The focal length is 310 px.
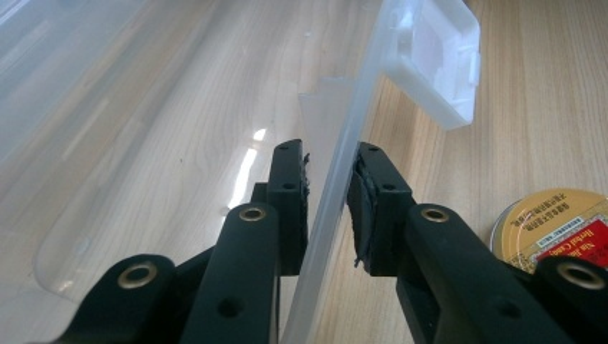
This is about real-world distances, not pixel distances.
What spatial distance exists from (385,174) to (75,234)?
0.647ft

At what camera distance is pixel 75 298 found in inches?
6.72

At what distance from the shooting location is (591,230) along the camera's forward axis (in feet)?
0.440

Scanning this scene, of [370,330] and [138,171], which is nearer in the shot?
[370,330]

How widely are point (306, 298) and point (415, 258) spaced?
29 millimetres

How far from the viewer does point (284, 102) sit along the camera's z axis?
223mm

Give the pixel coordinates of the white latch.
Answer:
(438, 58)

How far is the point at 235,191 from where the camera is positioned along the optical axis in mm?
192

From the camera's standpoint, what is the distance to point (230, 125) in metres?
0.218

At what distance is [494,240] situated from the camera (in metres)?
0.143

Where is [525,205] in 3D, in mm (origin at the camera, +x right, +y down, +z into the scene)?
(102, 15, 143)

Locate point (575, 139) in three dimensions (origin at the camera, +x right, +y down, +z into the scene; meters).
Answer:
(0.160, -0.019, 0.182)

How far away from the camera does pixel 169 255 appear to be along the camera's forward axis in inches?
6.95

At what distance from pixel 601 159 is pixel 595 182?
17mm

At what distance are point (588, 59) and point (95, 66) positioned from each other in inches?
14.93

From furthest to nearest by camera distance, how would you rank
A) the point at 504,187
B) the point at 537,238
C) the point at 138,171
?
the point at 138,171 > the point at 504,187 > the point at 537,238

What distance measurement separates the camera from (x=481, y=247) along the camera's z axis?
63 millimetres

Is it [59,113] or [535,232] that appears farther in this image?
[59,113]
